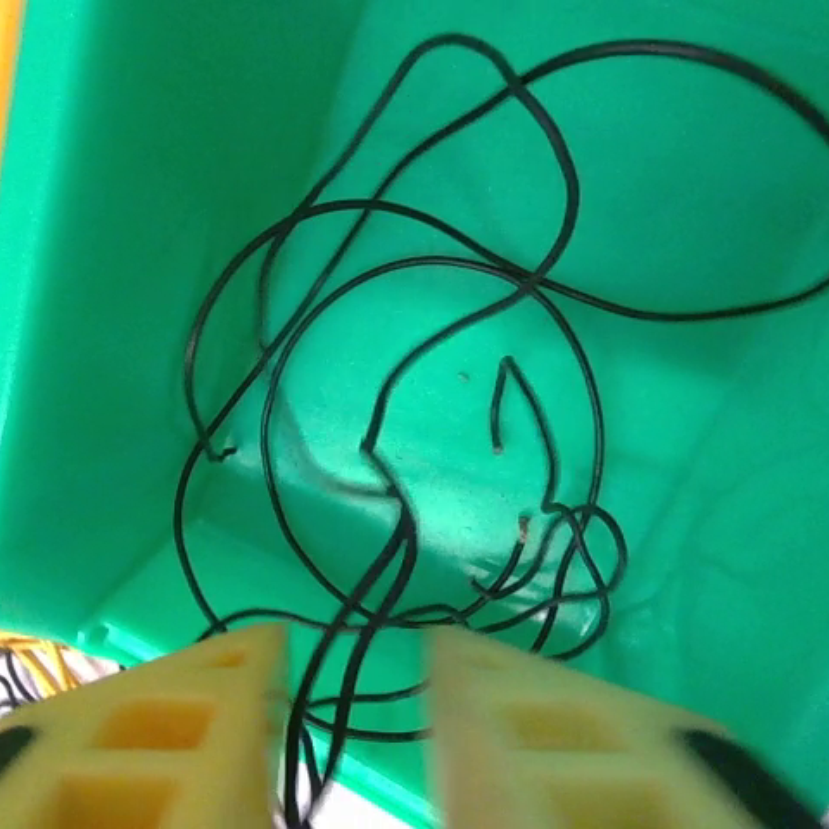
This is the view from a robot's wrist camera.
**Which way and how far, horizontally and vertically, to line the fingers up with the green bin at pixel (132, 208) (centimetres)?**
The sideways and vertical offset from the gripper's axis to the green bin at pixel (132, 208) is 3.3 cm to the left and 5.5 cm up.

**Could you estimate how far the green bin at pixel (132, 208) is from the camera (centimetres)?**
The camera is separated from the green bin at pixel (132, 208) by 9.8 cm.

